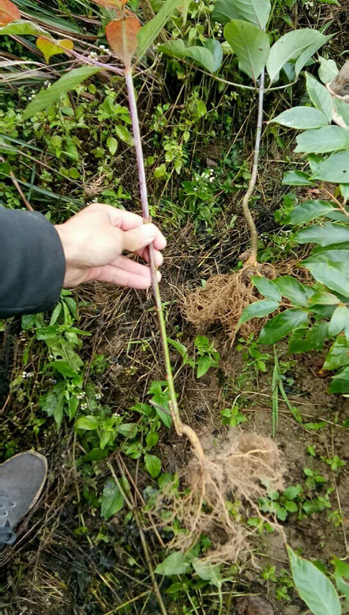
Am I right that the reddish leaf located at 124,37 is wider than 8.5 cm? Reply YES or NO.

NO

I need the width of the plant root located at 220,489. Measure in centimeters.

Roughly 15.7 cm.

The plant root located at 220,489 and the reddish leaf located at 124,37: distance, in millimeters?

Around 589 mm.

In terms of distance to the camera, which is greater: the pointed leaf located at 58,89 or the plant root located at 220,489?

The plant root is the more distant one.

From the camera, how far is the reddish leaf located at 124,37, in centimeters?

The camera is 52.2 cm from the reddish leaf located at 124,37.

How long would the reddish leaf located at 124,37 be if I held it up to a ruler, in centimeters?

I'd guess 6.1 cm.

